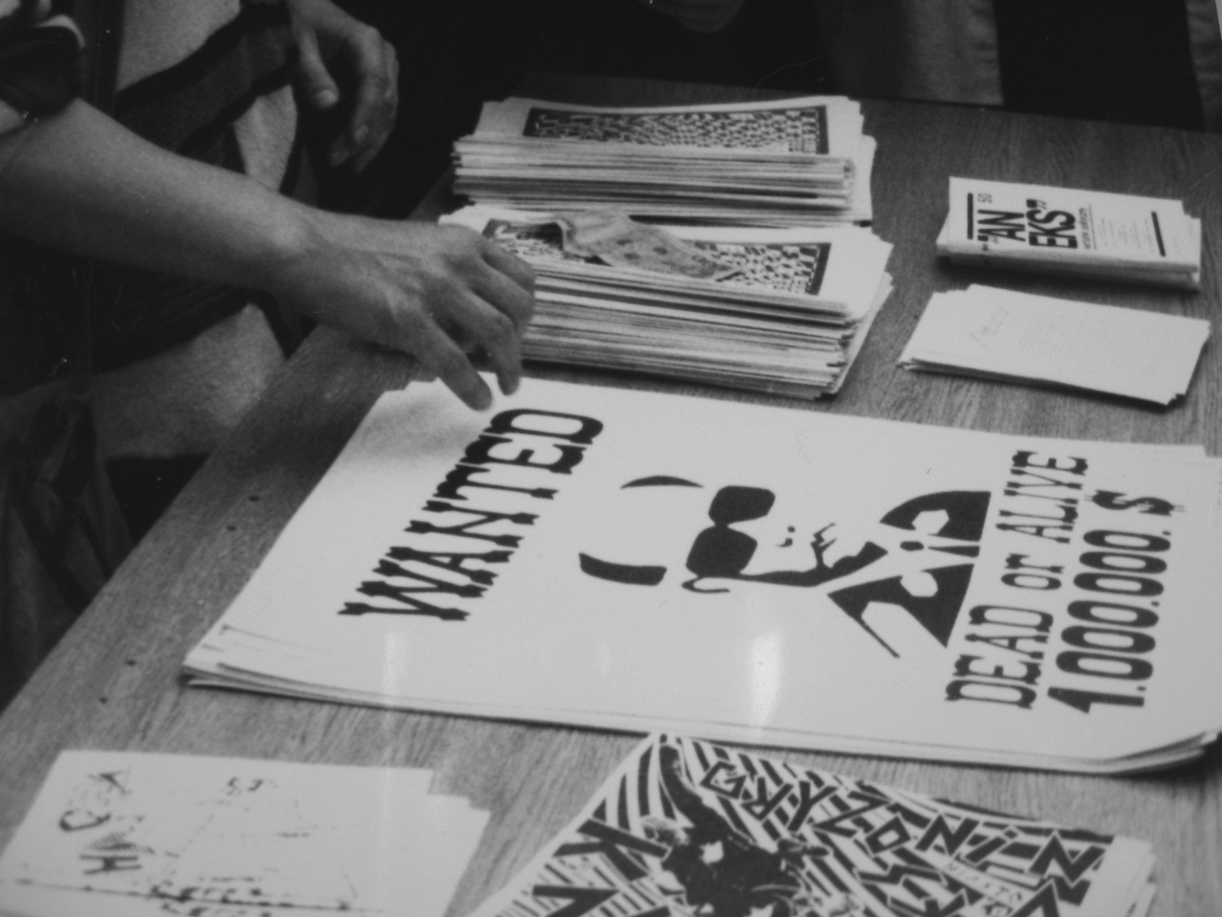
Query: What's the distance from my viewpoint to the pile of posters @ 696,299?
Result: 1.41 metres
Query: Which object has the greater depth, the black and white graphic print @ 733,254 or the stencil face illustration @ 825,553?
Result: the black and white graphic print
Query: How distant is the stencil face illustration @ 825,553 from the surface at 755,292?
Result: 0.26 metres
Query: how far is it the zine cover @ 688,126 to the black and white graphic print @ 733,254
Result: 0.24 metres
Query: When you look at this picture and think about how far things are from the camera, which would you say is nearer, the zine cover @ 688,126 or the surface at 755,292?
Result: the surface at 755,292
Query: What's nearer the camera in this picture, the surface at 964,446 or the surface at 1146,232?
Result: the surface at 964,446
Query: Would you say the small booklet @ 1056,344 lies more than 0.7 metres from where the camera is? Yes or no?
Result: yes
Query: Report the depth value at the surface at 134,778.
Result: 1.08 metres
